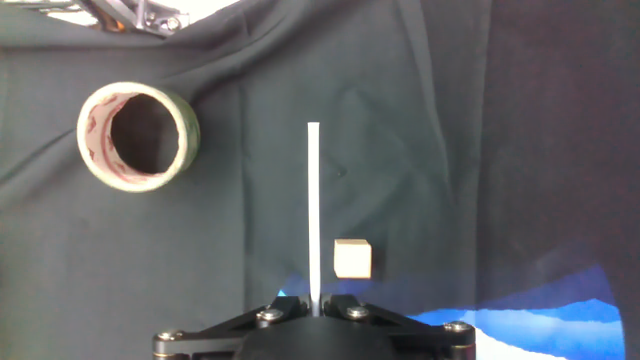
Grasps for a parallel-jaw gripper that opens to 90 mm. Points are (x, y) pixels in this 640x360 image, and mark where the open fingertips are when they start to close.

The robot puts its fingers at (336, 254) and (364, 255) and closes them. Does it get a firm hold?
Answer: No

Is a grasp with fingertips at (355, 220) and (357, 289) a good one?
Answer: Yes

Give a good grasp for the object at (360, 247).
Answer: [[323, 255], [377, 255]]

